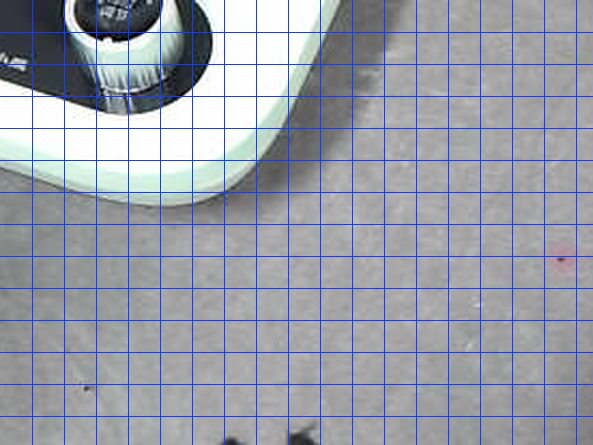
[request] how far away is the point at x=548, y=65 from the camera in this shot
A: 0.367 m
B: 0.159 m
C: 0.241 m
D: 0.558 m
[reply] A
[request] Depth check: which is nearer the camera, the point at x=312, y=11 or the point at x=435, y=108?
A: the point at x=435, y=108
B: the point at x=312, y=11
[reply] B
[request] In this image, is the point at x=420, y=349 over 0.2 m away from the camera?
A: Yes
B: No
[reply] A
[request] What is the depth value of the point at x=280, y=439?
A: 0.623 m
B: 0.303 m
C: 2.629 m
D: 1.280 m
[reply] B
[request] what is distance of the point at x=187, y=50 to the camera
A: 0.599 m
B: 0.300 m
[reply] B
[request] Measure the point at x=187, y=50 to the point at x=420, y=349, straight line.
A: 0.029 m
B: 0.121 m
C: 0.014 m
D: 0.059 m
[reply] B
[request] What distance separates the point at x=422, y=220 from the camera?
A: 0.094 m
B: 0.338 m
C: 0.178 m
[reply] B
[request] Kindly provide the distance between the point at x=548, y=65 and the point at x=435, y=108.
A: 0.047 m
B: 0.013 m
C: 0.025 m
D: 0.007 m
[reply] A
